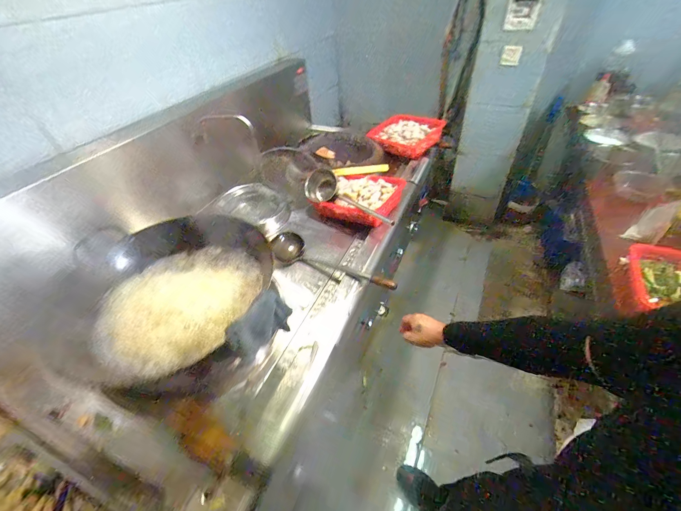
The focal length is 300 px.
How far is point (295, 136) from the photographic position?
1965 millimetres

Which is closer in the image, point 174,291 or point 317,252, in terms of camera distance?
point 174,291

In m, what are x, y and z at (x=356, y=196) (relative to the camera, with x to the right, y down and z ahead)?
(0.062, -0.225, 1.139)

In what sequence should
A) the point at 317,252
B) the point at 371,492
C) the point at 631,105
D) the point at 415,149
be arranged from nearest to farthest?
the point at 317,252
the point at 371,492
the point at 415,149
the point at 631,105

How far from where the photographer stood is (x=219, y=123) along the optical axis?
114.9cm

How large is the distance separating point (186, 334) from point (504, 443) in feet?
4.515

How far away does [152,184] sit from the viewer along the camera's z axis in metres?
1.214

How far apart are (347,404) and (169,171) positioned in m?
1.291

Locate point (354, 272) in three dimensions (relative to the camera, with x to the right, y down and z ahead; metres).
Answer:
(0.043, 0.053, 0.933)

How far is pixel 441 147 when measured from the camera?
1570mm

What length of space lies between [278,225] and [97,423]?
2.641ft

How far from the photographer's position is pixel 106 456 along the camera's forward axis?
677mm

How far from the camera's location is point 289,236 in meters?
1.080

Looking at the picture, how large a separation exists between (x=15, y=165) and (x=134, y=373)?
2.607 ft

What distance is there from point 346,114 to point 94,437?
230.2 centimetres

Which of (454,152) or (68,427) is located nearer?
(68,427)

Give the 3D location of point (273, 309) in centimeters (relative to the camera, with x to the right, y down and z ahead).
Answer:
(-15.0, 12.1, 66.7)

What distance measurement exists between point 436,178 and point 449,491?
142.3 cm

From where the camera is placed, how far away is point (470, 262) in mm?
2061

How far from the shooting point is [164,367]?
2.172 ft

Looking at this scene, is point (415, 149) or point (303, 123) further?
point (303, 123)

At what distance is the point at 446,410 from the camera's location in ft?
4.523

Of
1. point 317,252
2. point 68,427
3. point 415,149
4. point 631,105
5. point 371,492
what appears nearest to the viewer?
point 68,427
